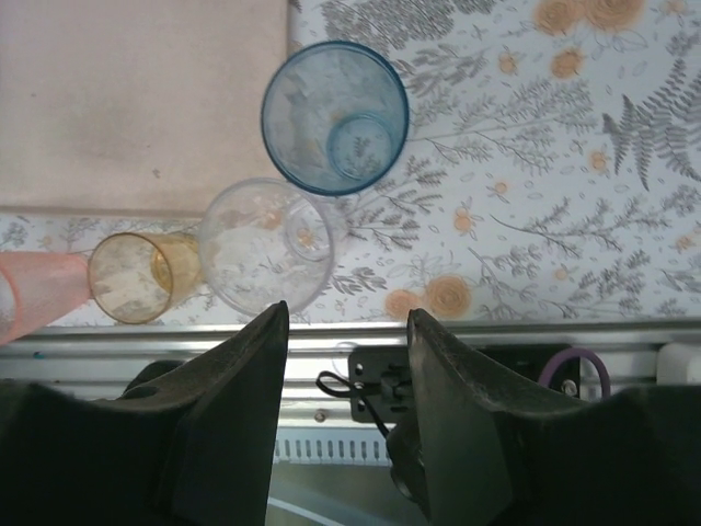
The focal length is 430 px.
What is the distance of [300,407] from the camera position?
41.4 centimetres

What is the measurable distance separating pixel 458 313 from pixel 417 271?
5.2 centimetres

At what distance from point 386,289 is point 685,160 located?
261 mm

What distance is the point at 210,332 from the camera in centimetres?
41.8

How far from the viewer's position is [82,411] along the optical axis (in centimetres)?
4.2

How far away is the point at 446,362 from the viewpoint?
9.5cm

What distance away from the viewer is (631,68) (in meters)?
0.334

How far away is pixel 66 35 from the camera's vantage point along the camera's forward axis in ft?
1.279

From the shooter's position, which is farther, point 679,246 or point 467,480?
point 679,246

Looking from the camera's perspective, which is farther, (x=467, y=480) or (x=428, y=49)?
(x=428, y=49)

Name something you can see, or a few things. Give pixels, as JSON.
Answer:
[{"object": "clear tumbler", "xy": [268, 247]}, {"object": "pale blue tumbler", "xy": [334, 119]}]

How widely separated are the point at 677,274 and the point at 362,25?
332 mm

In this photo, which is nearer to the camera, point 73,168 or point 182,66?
point 182,66

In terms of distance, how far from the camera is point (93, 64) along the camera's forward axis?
0.390 metres

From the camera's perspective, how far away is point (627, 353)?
36.6 cm

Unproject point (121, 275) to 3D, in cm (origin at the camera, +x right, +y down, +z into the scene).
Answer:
(-19.5, 1.2, 36.1)

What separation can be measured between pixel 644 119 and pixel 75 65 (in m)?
0.495

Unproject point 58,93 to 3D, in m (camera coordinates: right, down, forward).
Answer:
(-0.275, -0.157, 0.399)
